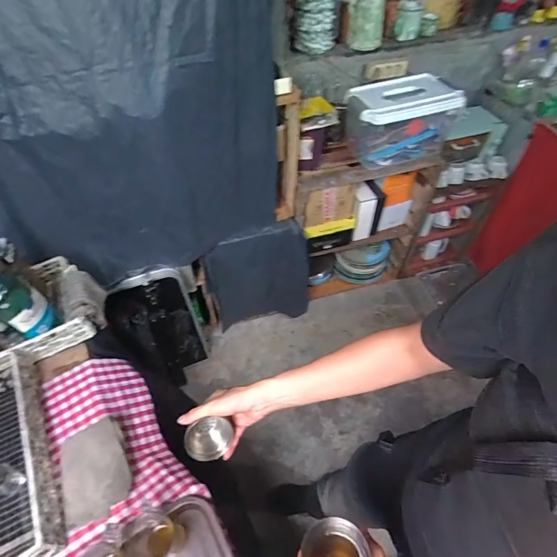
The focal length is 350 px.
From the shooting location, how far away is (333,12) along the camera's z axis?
1.113 meters

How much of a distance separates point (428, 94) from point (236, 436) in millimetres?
1217

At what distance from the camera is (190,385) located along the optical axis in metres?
1.475

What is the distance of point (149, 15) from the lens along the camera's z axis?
2.411ft

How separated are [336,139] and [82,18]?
0.872 meters

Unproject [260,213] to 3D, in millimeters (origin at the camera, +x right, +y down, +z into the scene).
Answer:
(-64, -237, 1270)

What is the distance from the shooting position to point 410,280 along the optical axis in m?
1.739

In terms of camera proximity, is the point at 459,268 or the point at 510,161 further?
the point at 459,268

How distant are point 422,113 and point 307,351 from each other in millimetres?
1037

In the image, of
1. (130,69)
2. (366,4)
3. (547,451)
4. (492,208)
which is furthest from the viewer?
(492,208)

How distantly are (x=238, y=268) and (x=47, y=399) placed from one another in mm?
807

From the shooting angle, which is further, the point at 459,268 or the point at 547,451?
the point at 459,268

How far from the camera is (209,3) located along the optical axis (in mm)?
747

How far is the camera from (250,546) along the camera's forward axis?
113.4cm

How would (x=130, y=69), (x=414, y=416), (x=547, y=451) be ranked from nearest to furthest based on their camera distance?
(x=547, y=451)
(x=130, y=69)
(x=414, y=416)

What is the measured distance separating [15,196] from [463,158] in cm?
153.2

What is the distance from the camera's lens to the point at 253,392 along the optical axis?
0.540m

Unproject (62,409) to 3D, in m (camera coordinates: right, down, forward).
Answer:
(-0.460, 0.279, 0.744)

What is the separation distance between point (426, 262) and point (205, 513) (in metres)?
1.579

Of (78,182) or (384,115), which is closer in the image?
(78,182)

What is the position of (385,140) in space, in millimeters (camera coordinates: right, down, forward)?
(370, -480, 1215)

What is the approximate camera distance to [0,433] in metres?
0.721

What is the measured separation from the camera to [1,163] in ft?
2.717
